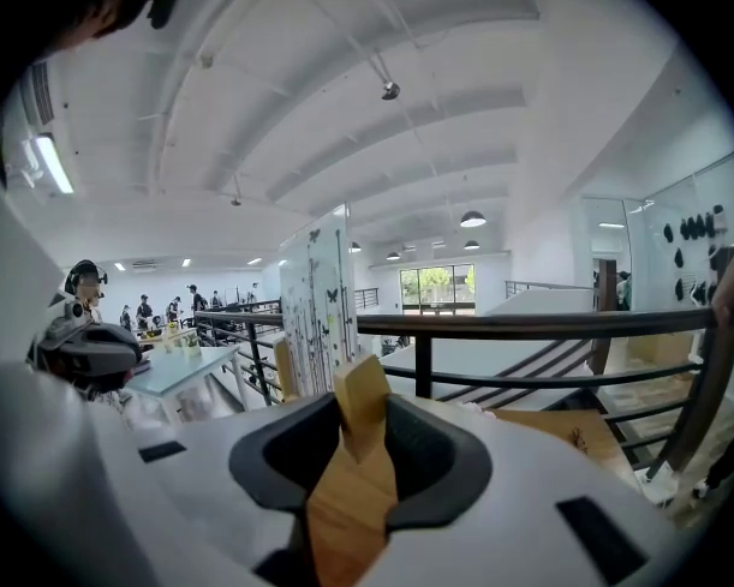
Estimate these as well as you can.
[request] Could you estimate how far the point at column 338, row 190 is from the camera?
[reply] About 14.0 feet
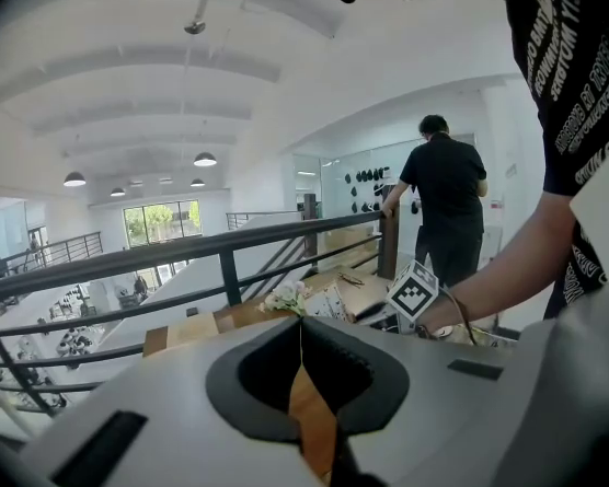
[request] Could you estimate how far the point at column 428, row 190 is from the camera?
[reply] About 3.0 feet
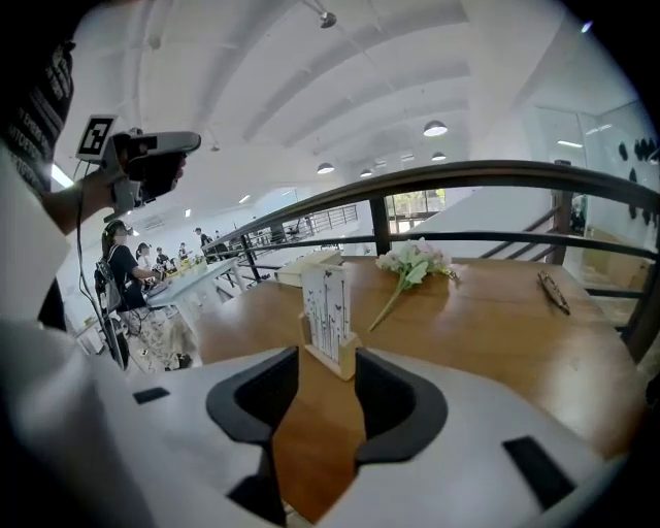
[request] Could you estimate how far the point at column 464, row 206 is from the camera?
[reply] About 4.3 feet
